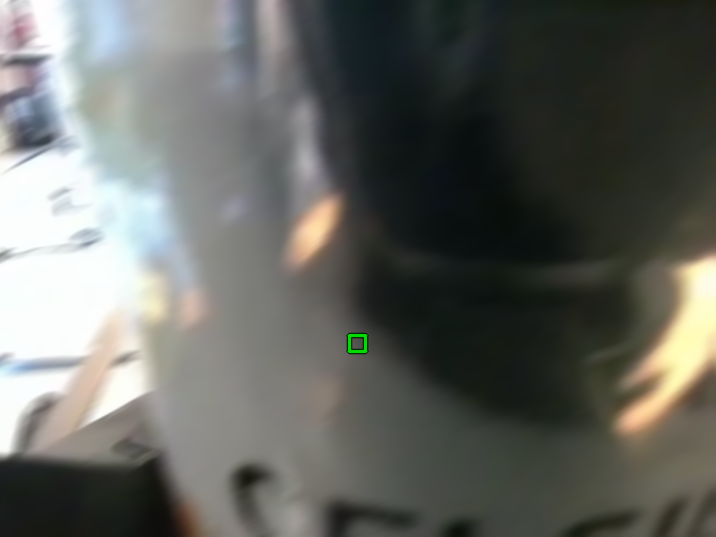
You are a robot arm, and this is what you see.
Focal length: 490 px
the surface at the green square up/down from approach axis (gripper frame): Up 1.2 in.
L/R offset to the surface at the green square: Left 0.3 in.
